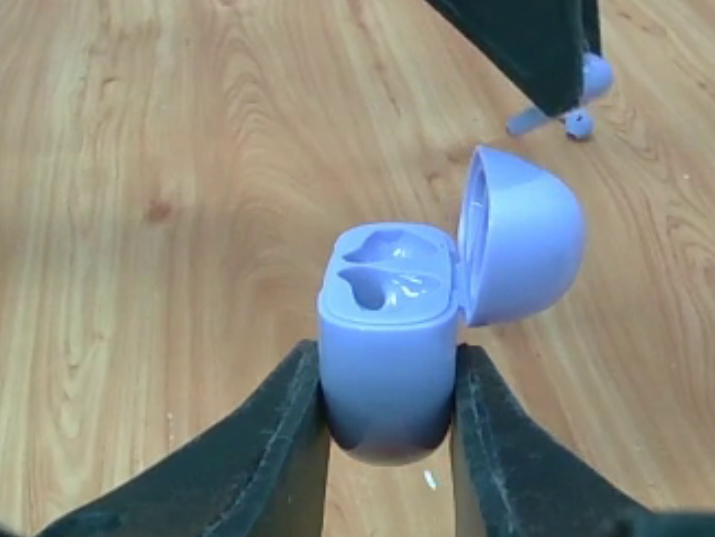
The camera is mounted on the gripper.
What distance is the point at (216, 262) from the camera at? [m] about 0.405 m
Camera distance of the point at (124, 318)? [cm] about 38.1 cm
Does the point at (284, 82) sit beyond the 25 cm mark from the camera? yes
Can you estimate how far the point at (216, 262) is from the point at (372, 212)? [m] about 0.082 m
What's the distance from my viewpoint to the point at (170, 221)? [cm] about 42.6 cm
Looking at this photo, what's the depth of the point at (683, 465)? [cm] about 32.4 cm
